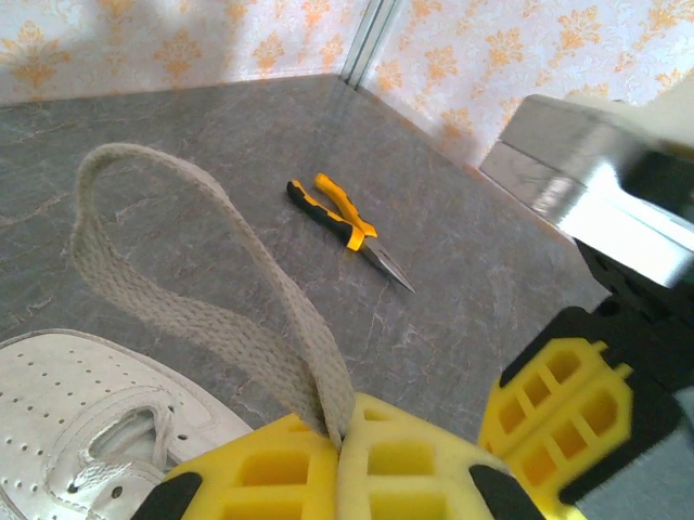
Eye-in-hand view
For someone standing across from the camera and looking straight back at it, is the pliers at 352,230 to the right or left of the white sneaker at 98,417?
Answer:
Left
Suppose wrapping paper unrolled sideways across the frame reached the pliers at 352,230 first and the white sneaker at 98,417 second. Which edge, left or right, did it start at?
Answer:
Right
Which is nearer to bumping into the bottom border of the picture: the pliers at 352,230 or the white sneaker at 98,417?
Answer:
The white sneaker
